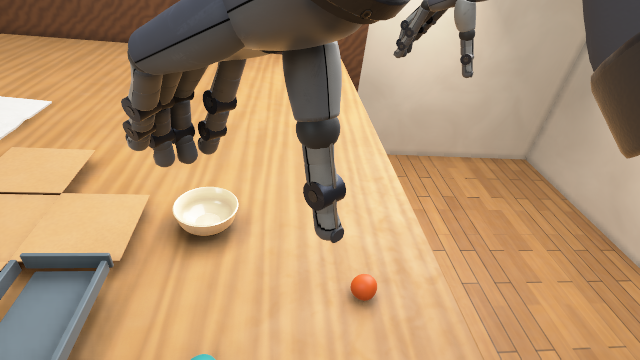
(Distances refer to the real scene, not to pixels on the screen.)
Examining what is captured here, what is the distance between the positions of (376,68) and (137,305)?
1930mm

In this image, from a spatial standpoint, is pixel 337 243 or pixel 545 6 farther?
pixel 545 6

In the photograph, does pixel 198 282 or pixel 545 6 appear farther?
pixel 545 6

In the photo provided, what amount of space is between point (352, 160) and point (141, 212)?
484 mm

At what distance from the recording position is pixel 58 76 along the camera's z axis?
111.8 centimetres

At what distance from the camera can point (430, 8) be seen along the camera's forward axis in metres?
0.535

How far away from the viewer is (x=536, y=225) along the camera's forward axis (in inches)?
79.59

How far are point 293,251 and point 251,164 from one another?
0.932 ft

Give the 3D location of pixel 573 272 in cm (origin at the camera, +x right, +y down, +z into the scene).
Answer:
(123.5, 45.1, 174.8)

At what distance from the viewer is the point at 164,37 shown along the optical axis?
134 millimetres

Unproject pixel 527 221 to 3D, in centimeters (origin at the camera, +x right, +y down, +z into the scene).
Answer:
(118.1, 23.6, 204.3)

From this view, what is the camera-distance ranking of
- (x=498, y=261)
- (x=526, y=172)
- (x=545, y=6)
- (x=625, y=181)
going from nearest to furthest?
(x=498, y=261) → (x=625, y=181) → (x=545, y=6) → (x=526, y=172)

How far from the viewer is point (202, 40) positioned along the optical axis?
12.6 centimetres

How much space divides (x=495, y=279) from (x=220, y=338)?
5.022 ft

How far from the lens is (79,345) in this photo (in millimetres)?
454

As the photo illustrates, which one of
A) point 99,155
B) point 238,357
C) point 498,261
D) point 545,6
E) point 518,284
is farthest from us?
point 545,6

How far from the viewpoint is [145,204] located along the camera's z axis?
64.0 centimetres

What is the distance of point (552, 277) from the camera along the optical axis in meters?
1.707

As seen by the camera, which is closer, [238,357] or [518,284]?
[238,357]

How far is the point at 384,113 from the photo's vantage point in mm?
2318

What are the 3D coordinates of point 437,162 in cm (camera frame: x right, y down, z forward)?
(81.4, -12.1, 248.5)

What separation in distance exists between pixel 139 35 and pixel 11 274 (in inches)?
19.27

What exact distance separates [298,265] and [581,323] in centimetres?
152.6
